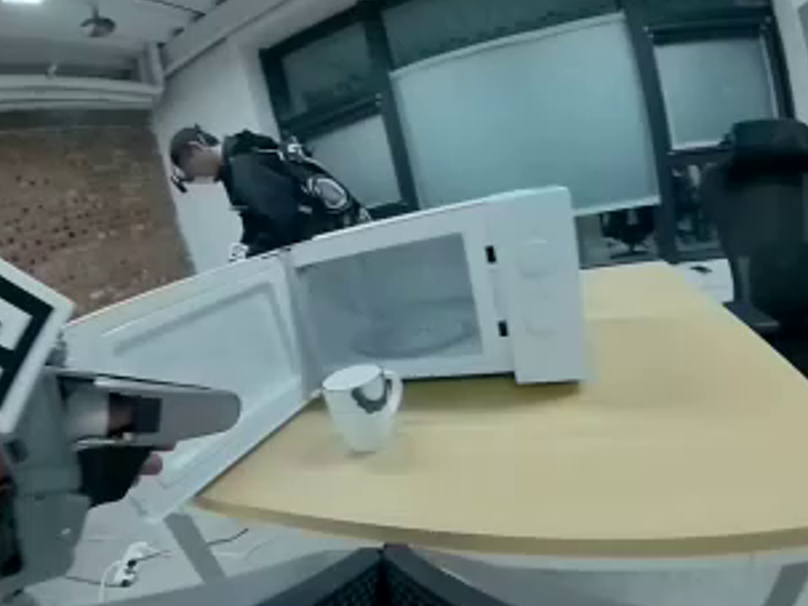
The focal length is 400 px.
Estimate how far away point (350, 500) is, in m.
0.411
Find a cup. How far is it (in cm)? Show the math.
Location: (361, 404)
Opposite edges: (326, 408), (398, 408)
Size in the image = 398 - 326 = 72 px
True size ~ 8.7 cm
Distance = focal length * true size / size in the image = 400 * 8.7 / 72 = 48.3 cm
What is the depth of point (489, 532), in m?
0.324
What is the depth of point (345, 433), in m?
0.484
